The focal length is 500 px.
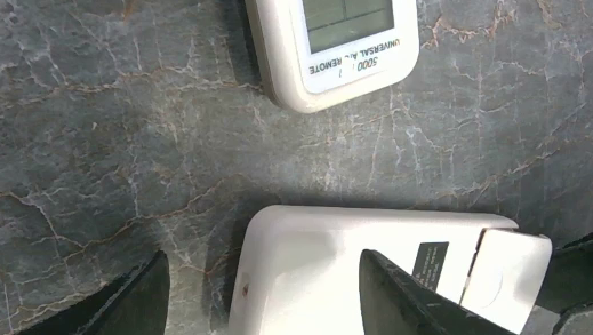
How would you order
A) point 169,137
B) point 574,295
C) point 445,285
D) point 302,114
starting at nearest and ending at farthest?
point 169,137
point 302,114
point 445,285
point 574,295

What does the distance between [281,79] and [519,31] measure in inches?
4.86

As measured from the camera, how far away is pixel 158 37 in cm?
13.3

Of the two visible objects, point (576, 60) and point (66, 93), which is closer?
point (66, 93)

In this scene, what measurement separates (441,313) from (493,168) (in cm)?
14.0

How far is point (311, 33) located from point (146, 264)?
0.074m

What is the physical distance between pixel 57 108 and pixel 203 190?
48 millimetres

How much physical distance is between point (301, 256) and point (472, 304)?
9.2 centimetres

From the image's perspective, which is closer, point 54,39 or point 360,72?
point 54,39

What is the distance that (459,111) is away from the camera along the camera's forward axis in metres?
0.201

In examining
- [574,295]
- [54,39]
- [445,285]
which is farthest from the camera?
[574,295]

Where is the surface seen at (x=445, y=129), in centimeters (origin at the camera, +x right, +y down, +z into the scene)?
(5.8, -1.4, 19.8)

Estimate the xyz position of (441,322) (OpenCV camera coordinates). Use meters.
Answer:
(0.026, 0.029, 0.090)

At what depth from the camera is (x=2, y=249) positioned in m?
0.124

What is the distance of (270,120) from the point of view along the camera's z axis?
157 millimetres

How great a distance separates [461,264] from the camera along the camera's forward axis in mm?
196

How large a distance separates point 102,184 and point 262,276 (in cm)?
5.4

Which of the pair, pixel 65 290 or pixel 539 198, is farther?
pixel 539 198

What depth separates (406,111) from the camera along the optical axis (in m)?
0.186

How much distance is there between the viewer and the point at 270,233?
0.487 ft

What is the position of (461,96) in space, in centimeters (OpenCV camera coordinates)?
(6.4, -2.7, 19.9)

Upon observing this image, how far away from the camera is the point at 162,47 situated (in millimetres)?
134

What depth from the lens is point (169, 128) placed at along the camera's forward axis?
0.460ft
